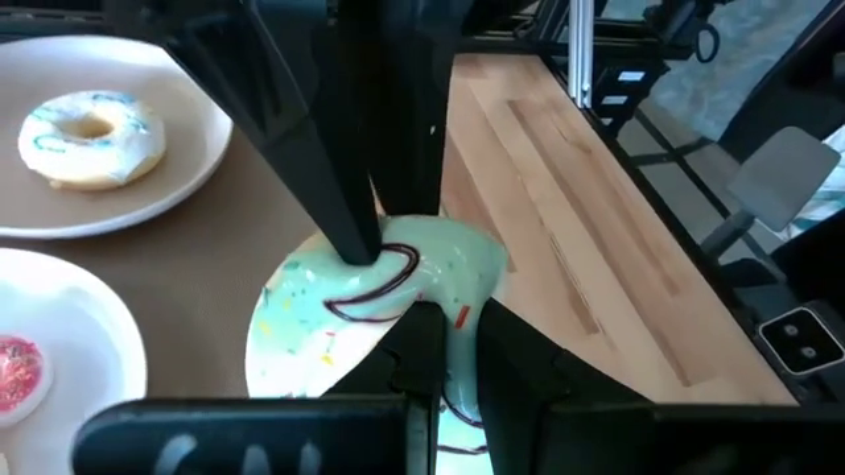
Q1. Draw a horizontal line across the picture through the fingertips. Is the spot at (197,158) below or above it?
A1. above

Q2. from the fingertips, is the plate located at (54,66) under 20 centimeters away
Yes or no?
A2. no

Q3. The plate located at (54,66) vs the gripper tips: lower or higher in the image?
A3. higher

